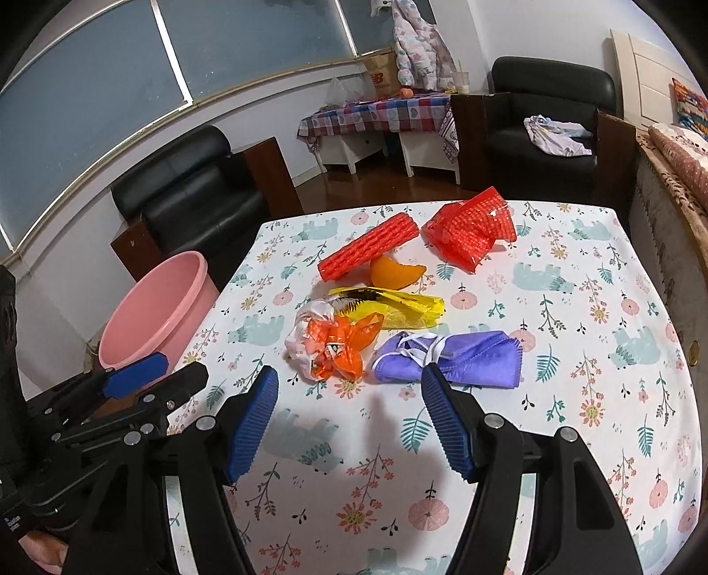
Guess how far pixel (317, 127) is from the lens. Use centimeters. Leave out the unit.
174.5

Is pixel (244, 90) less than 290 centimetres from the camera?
Yes.

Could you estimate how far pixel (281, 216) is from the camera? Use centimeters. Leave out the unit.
129.1

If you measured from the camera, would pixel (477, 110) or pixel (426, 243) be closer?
pixel (426, 243)

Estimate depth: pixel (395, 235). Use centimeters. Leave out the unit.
22.4

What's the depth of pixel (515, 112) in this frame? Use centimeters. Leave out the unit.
103.7

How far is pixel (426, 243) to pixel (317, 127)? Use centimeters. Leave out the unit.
194.6

